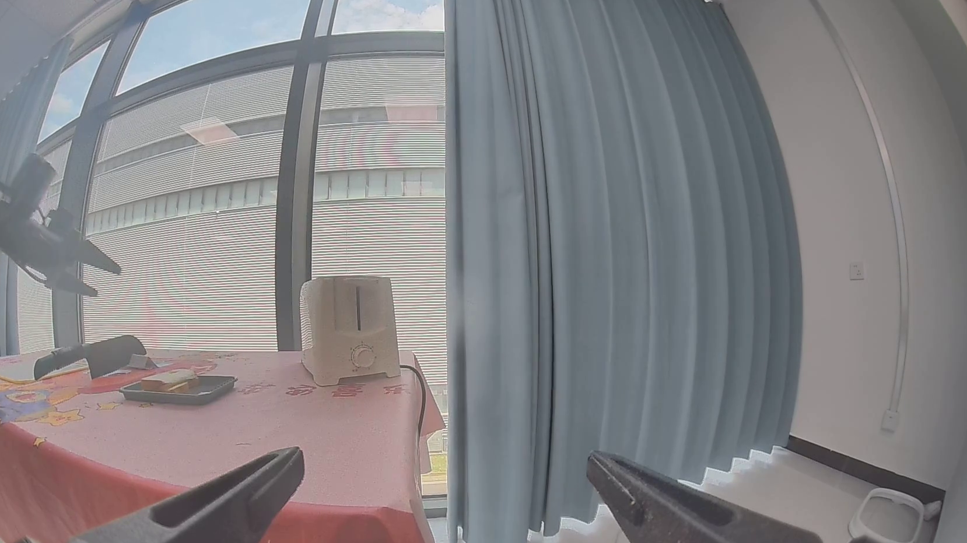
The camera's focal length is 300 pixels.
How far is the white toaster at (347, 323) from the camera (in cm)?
45.0
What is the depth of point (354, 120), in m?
1.037
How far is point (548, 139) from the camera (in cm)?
88.0
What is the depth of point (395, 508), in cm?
16.2
